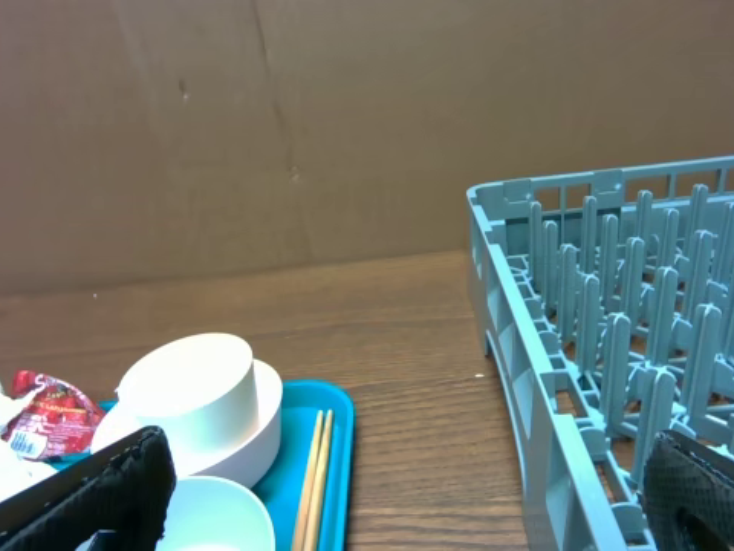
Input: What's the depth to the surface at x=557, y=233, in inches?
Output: about 18.4 in
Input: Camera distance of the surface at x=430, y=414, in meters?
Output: about 0.367 m
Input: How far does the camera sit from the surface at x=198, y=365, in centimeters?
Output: about 31.3 cm
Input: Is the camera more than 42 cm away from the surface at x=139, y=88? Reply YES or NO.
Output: YES
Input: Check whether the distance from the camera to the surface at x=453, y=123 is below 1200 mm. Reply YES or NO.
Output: YES
